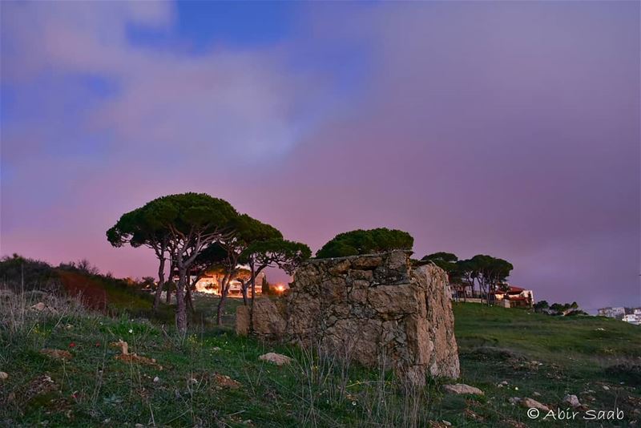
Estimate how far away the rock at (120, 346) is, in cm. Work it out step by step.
Edge pixels: (115, 341), (128, 354)
Physical size ≈ 23.0 cm
Apparent size = √((128 - 115)² + (354 - 341)²) = 18 px
Focal length ≈ 470 px
Depth = focal length · physical size / apparent size = 470 · 23.0 / 18 = 600.6 cm
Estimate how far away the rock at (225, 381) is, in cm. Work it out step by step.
Edge pixels: (213, 379), (240, 384)
Physical size ≈ 29.7 cm
Apparent size = √((240 - 213)² + (384 - 379)²) = 27 px
Depth = focal length · physical size / apparent size = 470 · 29.7 / 27 = 517.0 cm
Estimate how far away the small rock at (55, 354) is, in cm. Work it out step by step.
Edge pixels: (40, 351), (71, 356)
Physical size ≈ 33.9 cm
Apparent size = √((71 - 40)² + (356 - 351)²) = 31 px
Depth = focal length · physical size / apparent size = 470 · 33.9 / 31 = 514.0 cm
